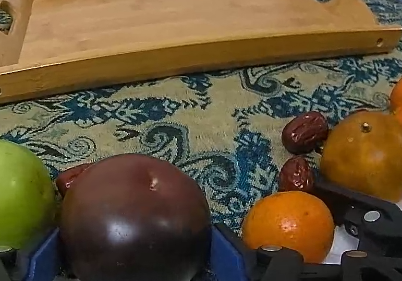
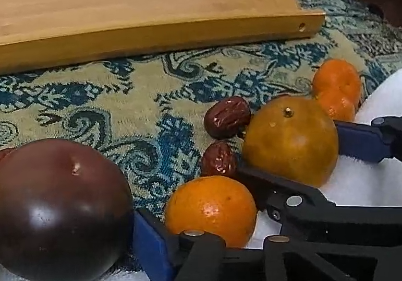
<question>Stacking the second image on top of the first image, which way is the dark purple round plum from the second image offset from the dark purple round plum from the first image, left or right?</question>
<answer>left</answer>
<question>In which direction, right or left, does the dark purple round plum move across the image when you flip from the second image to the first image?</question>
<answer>right</answer>
